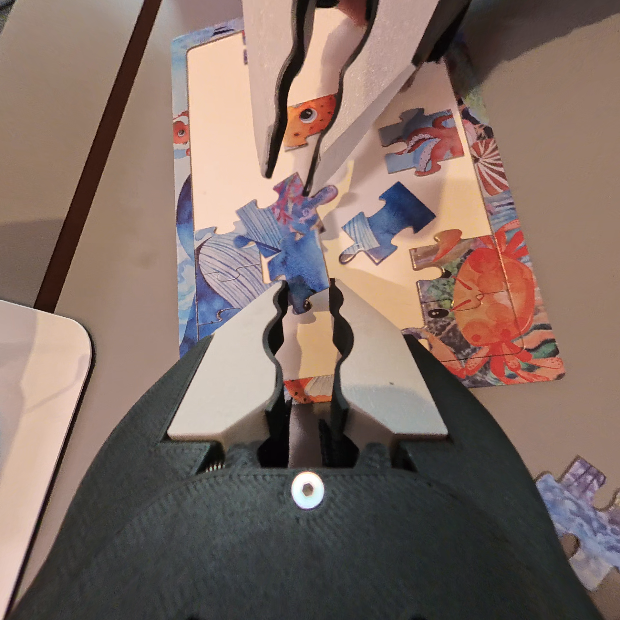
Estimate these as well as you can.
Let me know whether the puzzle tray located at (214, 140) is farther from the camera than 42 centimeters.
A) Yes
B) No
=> B)
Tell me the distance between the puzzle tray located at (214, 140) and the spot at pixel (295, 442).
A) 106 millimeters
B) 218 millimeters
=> B)
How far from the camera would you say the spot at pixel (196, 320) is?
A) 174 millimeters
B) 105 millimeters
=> A)
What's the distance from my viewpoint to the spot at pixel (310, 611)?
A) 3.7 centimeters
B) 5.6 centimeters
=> A)
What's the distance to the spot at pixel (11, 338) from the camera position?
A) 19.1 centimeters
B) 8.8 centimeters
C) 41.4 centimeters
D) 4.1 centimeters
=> A)
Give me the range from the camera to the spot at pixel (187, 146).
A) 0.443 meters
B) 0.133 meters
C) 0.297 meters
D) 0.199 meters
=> D)
